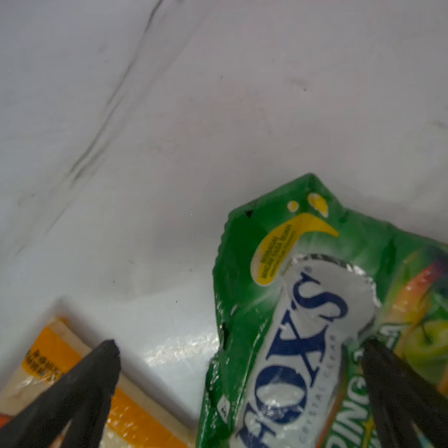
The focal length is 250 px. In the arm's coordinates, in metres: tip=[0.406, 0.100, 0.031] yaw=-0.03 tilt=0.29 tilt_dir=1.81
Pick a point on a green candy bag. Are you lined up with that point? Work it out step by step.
Green candy bag: pixel (325, 279)
Spot straight below the gripper: (235, 355)
Error right in the picture ≈ 0.030 m
Error up in the picture ≈ 0.031 m
Picture right, in the arm's axes = (cos(yaw), sin(yaw)) = (cos(-0.03), sin(-0.03)) = (1.000, -0.030)
Picture up, in the arm's axes = (-sin(yaw), cos(yaw)) = (0.030, 1.000)
Move = error right * picture right + error up * picture up = 0.030 * (1.000, -0.030) + 0.031 * (0.030, 1.000) = (0.031, 0.030) m
New position = tip + move = (0.406, 0.100) + (0.031, 0.030) = (0.437, 0.130) m
Distance to move = sqrt(0.031^2 + 0.030^2) = 0.043 m
Lined up (within 0.02 m)? 0.043 >= 0.02, so no
